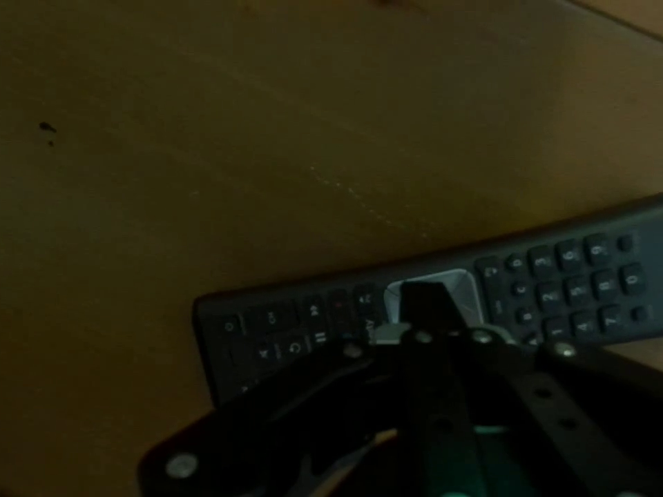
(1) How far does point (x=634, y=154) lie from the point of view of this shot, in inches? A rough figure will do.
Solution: Roughly 8 in
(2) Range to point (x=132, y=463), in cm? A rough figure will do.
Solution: Roughly 24 cm
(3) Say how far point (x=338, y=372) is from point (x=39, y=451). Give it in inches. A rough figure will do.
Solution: Roughly 8 in
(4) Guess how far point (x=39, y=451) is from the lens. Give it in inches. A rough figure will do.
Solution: Roughly 10 in
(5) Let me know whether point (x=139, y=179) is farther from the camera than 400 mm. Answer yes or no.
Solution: No
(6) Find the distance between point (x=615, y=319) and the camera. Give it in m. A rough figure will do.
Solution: Roughly 0.18 m
